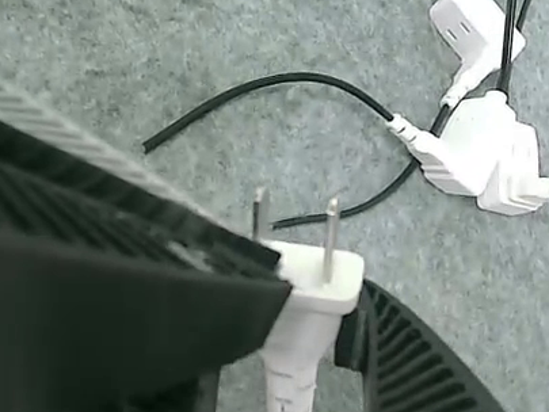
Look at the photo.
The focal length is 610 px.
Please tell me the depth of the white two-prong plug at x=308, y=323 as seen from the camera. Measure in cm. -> 12.4 cm, roughly.
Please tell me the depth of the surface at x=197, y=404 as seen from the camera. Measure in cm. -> 9.9 cm, roughly.
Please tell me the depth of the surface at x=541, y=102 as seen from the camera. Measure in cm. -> 37.4 cm, roughly.
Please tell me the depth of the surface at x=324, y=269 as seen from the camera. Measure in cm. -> 12.5 cm, roughly.
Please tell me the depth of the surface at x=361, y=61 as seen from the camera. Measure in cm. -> 32.0 cm, roughly.
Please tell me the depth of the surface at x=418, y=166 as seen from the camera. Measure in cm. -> 32.1 cm, roughly.
